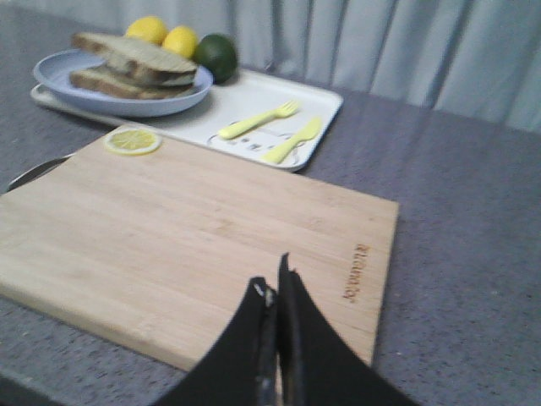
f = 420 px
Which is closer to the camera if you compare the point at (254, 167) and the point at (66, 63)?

The point at (254, 167).

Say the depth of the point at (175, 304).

11.2 inches.

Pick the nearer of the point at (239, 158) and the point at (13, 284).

The point at (13, 284).

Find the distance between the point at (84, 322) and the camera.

10.8 inches.

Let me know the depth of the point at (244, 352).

3.0 inches.

